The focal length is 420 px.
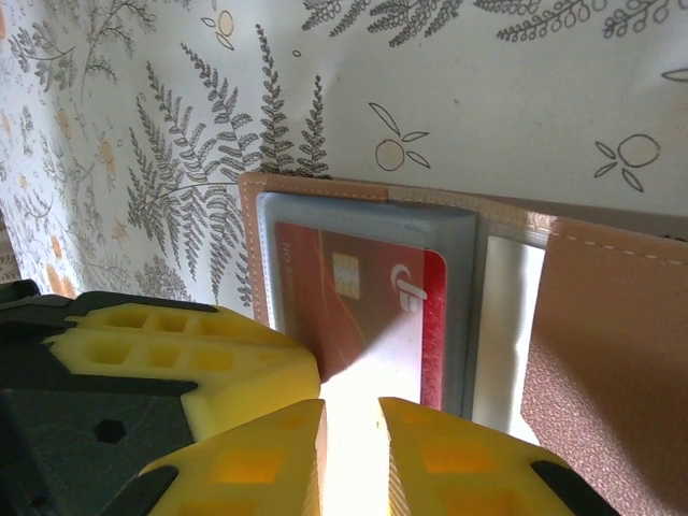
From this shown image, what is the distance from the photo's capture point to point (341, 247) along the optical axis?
4.03 inches

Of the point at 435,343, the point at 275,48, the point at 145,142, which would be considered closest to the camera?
the point at 435,343

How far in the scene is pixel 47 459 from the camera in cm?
8.4

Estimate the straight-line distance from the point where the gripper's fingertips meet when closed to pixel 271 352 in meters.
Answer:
0.030

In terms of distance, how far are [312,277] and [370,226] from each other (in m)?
0.027

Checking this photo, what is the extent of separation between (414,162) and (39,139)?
306mm

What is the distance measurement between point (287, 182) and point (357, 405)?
69mm

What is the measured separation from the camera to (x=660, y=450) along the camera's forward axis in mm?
74

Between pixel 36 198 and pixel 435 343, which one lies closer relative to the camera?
pixel 435 343

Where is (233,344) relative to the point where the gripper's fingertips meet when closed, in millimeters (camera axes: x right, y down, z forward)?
(-31, -13, 18)

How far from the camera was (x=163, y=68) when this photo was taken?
0.531 feet

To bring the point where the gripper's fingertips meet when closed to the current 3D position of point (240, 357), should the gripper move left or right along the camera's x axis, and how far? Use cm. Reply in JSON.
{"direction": "left", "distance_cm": 2.8}

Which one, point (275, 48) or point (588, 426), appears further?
point (275, 48)

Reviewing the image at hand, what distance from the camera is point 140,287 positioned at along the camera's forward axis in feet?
0.789

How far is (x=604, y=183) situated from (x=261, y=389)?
0.085m

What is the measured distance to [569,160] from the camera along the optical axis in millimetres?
79

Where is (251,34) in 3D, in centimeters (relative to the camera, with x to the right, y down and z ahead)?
(-2.9, -6.7, 12.5)

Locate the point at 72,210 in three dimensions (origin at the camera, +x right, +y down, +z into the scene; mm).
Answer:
(-189, -33, 286)

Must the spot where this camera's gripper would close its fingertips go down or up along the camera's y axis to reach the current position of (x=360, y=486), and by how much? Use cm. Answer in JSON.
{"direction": "down", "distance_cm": 3.8}

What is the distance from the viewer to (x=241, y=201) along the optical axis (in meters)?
0.151

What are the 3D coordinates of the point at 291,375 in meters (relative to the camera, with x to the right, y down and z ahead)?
(-0.014, 0.031, 0.110)

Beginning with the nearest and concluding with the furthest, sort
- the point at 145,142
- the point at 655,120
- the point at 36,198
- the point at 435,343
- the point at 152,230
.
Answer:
the point at 655,120 < the point at 435,343 < the point at 145,142 < the point at 152,230 < the point at 36,198

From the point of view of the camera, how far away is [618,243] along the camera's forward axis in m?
0.072

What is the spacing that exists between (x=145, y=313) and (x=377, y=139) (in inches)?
3.23

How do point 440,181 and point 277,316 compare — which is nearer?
point 440,181

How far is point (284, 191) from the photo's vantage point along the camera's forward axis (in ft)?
0.434
